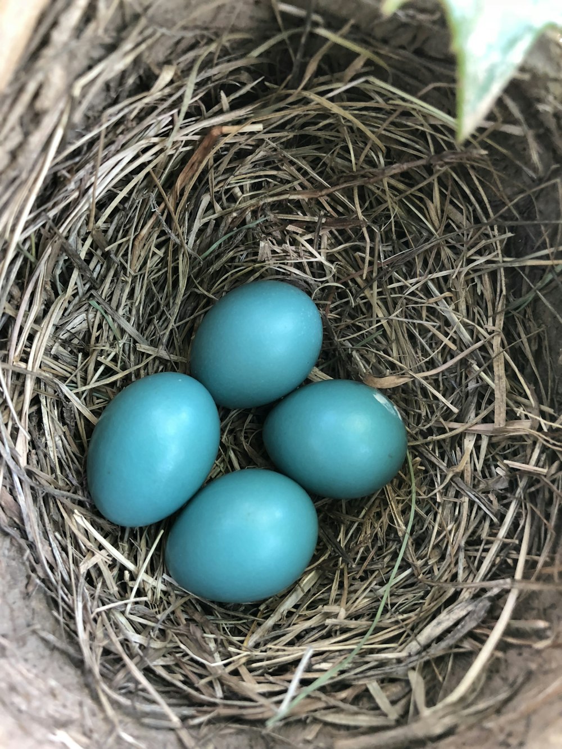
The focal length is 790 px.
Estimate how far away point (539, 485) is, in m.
0.14
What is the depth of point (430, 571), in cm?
14.5
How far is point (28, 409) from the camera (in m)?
0.14
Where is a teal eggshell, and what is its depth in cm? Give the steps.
Location: (152, 449)
Edge pixels: (110, 519), (193, 378)
Span in pixels = sqrt((193 - 110)^2 + (519 - 378)^2) = 164 px
Actual span: about 2.8 cm
Depth = focal length * actual span / span in pixels = 790 * 2.8 / 164 = 13.5 cm
